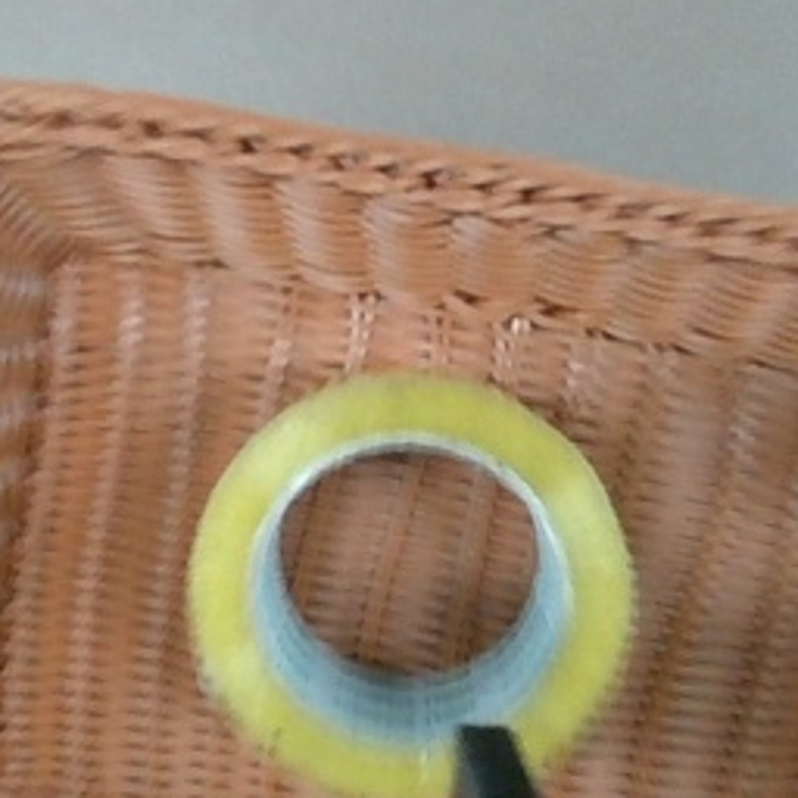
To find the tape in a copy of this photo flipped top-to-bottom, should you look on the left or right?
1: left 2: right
1
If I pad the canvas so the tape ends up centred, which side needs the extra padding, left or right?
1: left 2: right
1
